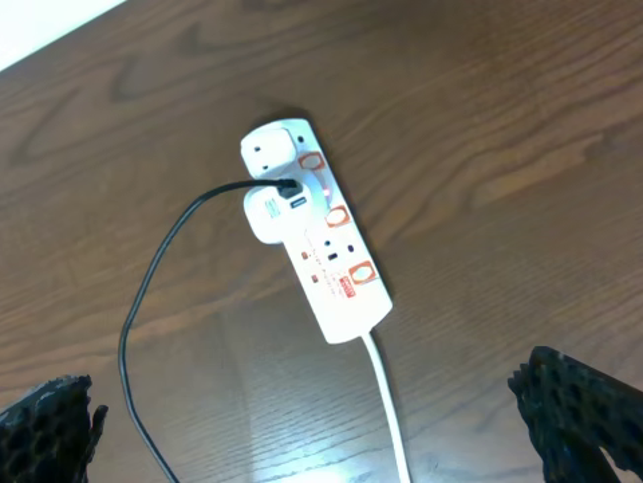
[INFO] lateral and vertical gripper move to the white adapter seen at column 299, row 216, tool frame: right 0.3 in / down 2.4 in
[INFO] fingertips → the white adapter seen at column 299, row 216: 10.7 in
